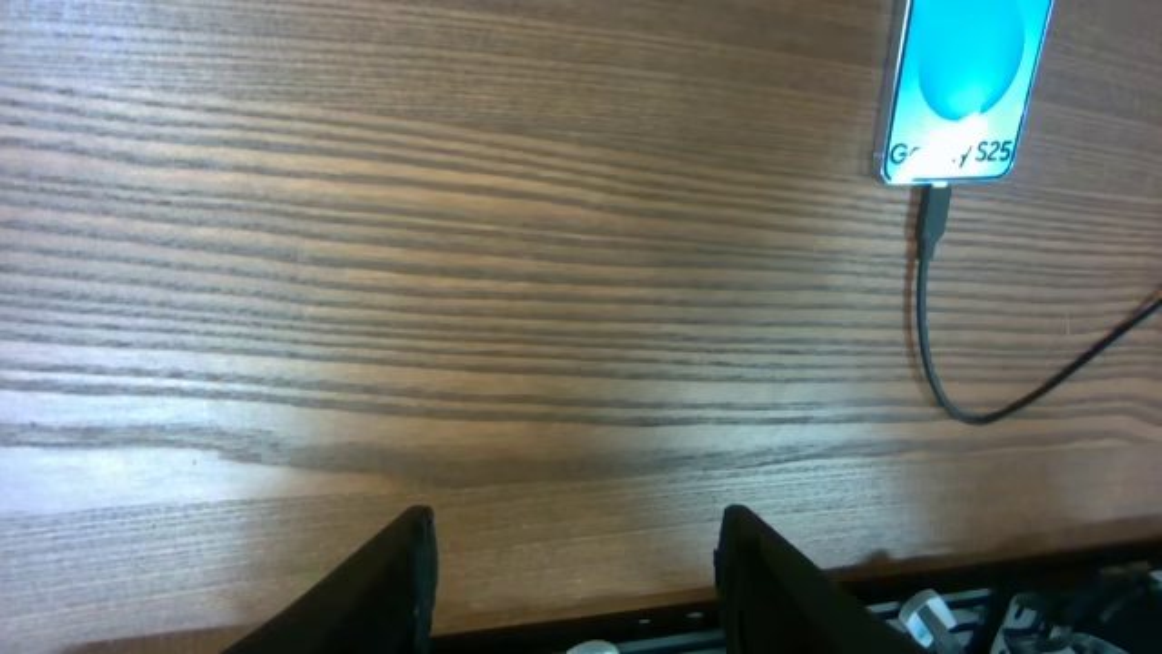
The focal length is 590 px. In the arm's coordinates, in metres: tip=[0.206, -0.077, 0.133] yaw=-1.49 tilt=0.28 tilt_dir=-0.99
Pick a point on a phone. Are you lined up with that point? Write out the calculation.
Phone: pixel (966, 48)
Where the gripper would land: (487, 296)
Offset right in the picture ≈ 0.198 m
Offset up in the picture ≈ 0.097 m
Picture right, in the arm's axes = (cos(yaw), sin(yaw)) = (cos(-1.49), sin(-1.49)) = (0.081, -0.997)
Picture up, in the arm's axes = (-sin(yaw), cos(yaw)) = (0.997, 0.081)
Move = offset right × picture right + offset up × picture up = 0.198 × (0.081, -0.997) + 0.097 × (0.997, 0.081) = (0.113, -0.190) m
New position = tip + move = (0.206, -0.077) + (0.113, -0.190) = (0.319, -0.267) m
Distance to move = √(0.113² + (-0.190)²) = 0.221 m
Lined up (within 0.02 m)? 0.221 ≥ 0.02, so no
